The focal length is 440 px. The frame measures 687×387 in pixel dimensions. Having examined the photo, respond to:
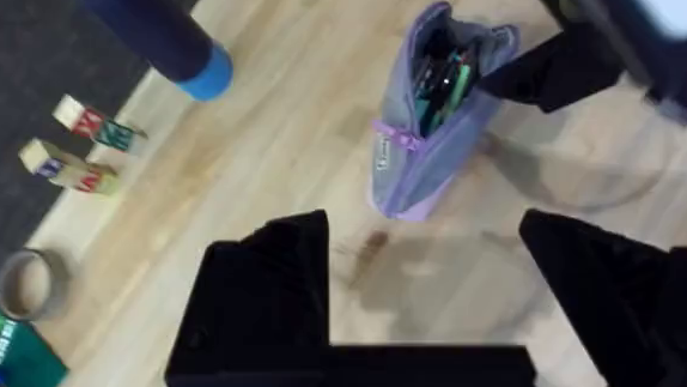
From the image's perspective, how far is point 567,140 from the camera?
18.45 inches

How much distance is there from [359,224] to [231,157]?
7.39 inches

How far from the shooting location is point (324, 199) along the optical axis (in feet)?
1.684

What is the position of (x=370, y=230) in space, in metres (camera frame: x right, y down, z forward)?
(0.030, 0.042, 0.495)

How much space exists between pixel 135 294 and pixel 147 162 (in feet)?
0.567

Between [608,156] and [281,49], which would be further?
[281,49]

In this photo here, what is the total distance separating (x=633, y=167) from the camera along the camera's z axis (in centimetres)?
45.1

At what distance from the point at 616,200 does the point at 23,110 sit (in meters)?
2.083

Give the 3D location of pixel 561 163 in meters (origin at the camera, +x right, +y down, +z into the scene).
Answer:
(0.228, -0.031, 0.466)

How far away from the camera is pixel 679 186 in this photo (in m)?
0.439

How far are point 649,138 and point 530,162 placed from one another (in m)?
0.113

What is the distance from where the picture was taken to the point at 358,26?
0.545 meters

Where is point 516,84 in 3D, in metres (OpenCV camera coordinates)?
(0.131, -0.083, 0.337)

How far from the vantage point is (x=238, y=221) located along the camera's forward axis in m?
0.533

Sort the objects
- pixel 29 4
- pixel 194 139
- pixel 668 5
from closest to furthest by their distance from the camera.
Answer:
1. pixel 668 5
2. pixel 194 139
3. pixel 29 4

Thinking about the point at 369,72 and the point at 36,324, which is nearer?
the point at 369,72

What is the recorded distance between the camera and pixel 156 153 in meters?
0.576

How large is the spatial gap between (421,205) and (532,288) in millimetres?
136

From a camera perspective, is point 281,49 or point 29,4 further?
point 29,4

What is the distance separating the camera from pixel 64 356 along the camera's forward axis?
0.553 m

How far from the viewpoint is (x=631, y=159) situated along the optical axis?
1.484ft

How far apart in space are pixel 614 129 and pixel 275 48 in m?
0.402

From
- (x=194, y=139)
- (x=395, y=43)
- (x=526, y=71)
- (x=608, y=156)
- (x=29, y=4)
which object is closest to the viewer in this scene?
(x=526, y=71)
